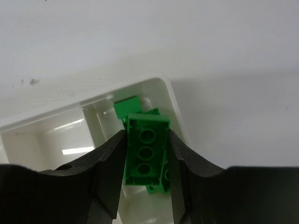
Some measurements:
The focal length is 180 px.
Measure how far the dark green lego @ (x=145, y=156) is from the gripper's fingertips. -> About 0.018 m from the dark green lego @ (x=145, y=156).
